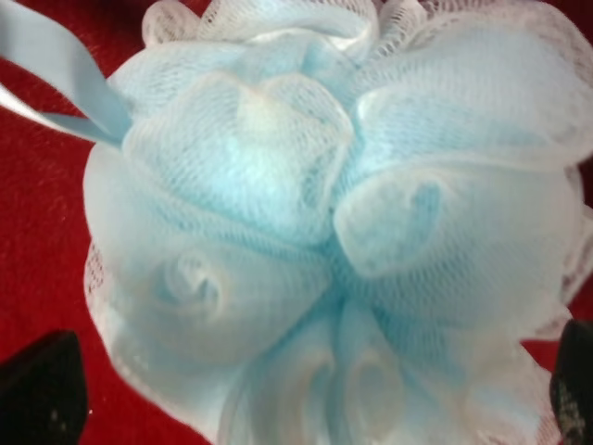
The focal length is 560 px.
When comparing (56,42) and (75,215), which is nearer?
(56,42)

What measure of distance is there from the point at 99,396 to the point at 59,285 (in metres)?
0.053

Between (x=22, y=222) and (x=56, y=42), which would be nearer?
(x=56, y=42)

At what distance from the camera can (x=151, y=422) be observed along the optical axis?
0.250 meters

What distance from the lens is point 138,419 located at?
9.85 inches

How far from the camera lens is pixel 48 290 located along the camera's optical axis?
0.236m

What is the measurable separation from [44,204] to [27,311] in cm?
4.8

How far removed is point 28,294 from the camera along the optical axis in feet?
0.778

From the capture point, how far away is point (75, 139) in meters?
0.219

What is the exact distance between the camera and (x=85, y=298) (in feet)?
0.772

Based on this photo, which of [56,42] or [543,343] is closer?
[56,42]

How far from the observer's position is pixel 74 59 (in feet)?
0.502

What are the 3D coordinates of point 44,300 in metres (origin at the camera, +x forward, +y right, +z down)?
(0.238, -0.105, 0.034)

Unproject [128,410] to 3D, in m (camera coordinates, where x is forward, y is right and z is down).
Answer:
(0.249, -0.073, 0.084)

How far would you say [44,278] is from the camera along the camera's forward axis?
0.235m

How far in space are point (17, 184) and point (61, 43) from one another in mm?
94

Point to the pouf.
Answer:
(324, 232)
